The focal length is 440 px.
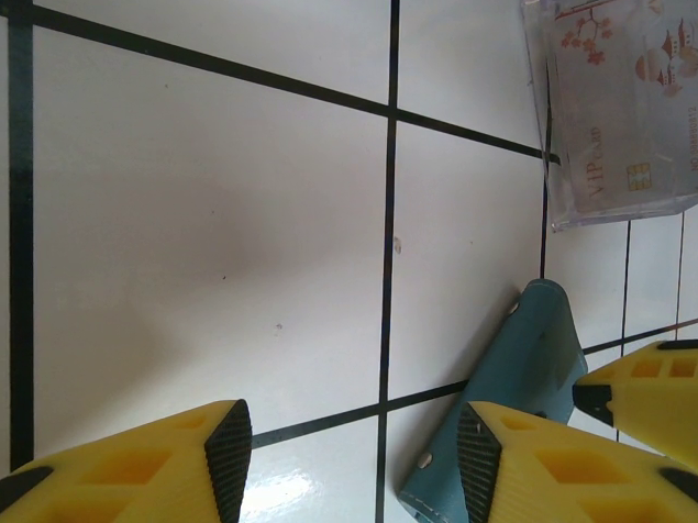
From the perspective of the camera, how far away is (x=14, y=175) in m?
0.086

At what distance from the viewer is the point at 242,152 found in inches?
4.49

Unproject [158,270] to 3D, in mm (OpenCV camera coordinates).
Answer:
(-45, 2, 103)

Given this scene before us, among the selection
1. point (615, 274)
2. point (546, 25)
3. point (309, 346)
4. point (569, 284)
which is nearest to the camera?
point (309, 346)

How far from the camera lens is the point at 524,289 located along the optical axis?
0.635 feet

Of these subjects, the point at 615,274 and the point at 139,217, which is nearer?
the point at 139,217

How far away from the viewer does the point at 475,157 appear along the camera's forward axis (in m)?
0.173

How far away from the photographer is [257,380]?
0.120 m

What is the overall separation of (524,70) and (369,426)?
16.3 centimetres

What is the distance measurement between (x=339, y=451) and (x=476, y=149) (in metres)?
0.123

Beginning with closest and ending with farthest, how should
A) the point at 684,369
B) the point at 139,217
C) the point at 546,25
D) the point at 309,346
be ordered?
the point at 139,217 → the point at 309,346 → the point at 684,369 → the point at 546,25

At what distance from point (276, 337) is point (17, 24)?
9.0 centimetres

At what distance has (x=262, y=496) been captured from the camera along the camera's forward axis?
0.122m

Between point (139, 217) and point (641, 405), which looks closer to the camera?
point (139, 217)

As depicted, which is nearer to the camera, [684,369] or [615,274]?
[684,369]

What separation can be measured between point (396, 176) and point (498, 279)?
0.072 m

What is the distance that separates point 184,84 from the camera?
104mm

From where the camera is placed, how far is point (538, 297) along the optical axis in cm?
18.1

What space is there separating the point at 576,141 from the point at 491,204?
56 millimetres

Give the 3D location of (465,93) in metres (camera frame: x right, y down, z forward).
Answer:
(0.045, -0.065, 0.167)

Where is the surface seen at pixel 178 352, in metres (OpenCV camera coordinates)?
(-0.042, 0.022, 0.107)

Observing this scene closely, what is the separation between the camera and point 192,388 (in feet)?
0.358

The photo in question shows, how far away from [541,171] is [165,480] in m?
0.197
